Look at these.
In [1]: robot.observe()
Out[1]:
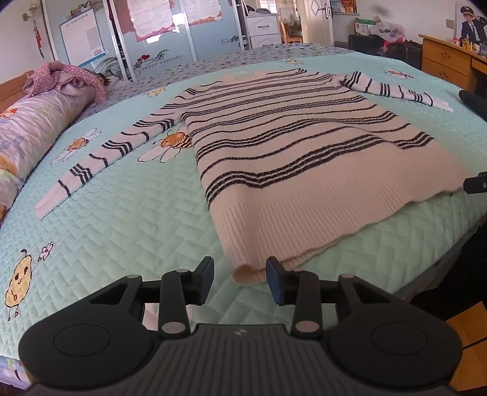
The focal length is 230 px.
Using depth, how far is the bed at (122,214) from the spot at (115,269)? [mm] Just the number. 86
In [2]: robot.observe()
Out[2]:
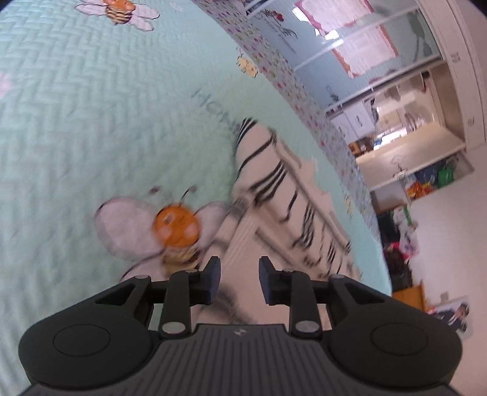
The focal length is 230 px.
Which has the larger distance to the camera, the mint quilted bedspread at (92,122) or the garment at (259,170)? garment
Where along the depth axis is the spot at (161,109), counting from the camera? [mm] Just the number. 243
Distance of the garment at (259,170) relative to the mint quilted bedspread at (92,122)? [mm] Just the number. 202
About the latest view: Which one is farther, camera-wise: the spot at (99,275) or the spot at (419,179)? spot at (419,179)
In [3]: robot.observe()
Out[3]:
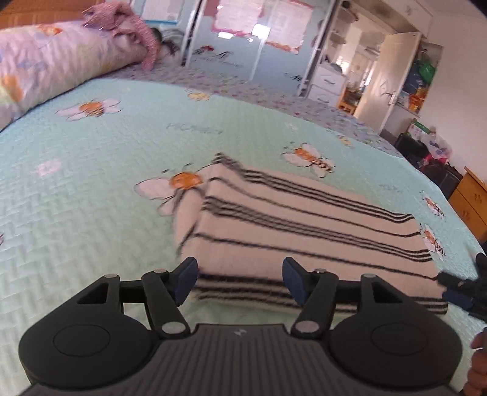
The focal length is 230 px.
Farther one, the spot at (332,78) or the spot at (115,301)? spot at (332,78)
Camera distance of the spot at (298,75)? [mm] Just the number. 2091
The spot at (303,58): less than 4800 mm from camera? yes
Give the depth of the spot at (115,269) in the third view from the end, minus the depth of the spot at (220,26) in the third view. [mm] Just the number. -1508
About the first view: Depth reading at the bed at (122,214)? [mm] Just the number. 257
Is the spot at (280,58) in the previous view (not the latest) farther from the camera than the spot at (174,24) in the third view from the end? no
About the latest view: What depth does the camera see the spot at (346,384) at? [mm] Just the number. 37
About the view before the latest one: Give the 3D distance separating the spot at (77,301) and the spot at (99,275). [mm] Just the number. 27
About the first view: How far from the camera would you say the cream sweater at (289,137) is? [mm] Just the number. 277
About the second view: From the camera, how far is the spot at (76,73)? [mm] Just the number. 162
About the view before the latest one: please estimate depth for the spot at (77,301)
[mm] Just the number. 117
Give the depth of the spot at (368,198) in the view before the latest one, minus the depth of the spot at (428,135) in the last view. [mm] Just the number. -438
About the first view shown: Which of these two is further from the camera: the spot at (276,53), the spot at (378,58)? spot at (276,53)
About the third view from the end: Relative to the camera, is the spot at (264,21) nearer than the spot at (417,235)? no
